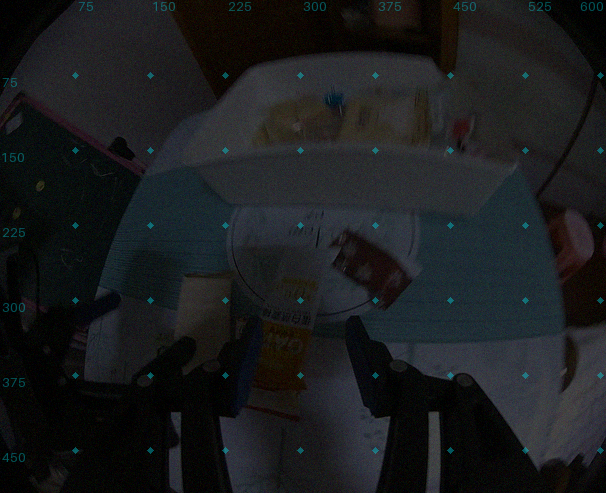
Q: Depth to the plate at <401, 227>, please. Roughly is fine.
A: 21 cm
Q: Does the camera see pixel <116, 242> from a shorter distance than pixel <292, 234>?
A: Nope
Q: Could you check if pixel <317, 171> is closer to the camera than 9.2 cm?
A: Nope
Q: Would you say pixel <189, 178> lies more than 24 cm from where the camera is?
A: Yep
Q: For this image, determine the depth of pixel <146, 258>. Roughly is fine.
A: 27 cm
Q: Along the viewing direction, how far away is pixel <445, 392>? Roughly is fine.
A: 6 cm
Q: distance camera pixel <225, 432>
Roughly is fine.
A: 16 cm
